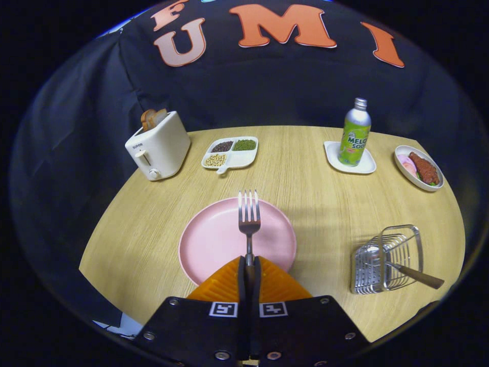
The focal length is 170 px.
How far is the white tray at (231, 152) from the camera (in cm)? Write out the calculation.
Physical size ~ 16.6 cm
Edges: (201, 161), (257, 147)
Size in the image = sqrt((257 - 201)**2 + (161 - 147)**2) = 58 px
Depth = focal length * physical size / size in the image = 170 * 16.6 / 58 = 48.7 cm
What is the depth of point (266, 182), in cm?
37.3
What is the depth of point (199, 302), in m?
0.063
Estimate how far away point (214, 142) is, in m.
0.517
